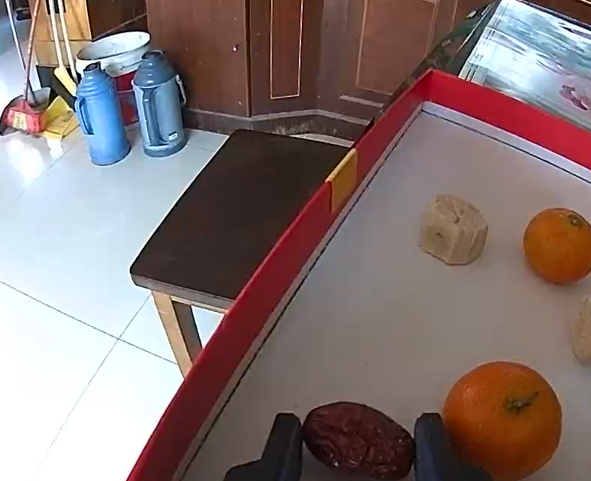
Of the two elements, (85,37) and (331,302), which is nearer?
(331,302)

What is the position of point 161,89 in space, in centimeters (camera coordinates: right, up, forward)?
(-43.8, 49.5, 140.6)

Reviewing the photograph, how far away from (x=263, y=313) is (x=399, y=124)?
0.133 m

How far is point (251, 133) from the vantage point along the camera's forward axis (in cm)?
76.8

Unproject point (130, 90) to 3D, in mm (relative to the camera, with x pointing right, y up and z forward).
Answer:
(-574, 527, 1471)

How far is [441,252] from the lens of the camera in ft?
0.575

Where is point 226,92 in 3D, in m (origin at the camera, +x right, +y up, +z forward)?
(-0.241, 0.507, 1.511)

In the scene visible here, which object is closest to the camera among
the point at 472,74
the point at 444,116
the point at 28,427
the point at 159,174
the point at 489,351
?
the point at 489,351

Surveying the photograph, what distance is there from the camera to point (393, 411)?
131 millimetres

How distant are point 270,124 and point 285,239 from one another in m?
1.497

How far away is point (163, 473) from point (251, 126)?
153.5cm

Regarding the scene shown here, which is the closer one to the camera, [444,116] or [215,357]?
[215,357]

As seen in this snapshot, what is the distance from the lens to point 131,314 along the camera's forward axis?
1072mm

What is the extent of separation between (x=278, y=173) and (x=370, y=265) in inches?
20.75

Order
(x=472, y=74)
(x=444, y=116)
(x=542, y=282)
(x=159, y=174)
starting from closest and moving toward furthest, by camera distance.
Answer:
(x=542, y=282) → (x=444, y=116) → (x=472, y=74) → (x=159, y=174)

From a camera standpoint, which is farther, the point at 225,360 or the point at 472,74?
the point at 472,74

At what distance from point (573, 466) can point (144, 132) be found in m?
1.569

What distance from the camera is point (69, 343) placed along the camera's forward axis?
3.311 ft

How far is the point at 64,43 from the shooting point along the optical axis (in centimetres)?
162.1

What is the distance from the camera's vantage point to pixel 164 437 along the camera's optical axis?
10.3 centimetres

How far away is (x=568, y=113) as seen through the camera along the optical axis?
0.317 m

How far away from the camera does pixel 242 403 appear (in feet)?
0.434

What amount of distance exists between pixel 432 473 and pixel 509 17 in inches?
22.51
